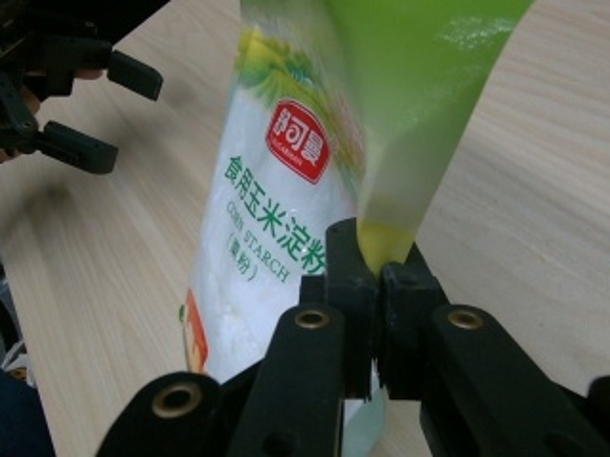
For this image, determine the depth of point (342, 261). Use a full sentence.
Point (342, 261) appears at a camera distance of 3.5 inches.
Point (216, 119) — depth? Use a full sentence.
Point (216, 119) sits 13.4 inches from the camera.
please estimate depth for point (589, 256)
Use a full sentence.
The estimated depth of point (589, 256) from the camera is 7.6 inches.
For the log: distance between point (488, 328) and point (31, 183)? Tell me briefly.
Straight-line distance, point (488, 328) to point (31, 183): 16.9 inches.
Is it the case that point (96, 210) is closer to the camera than point (488, 328)? Answer yes or no.
No.
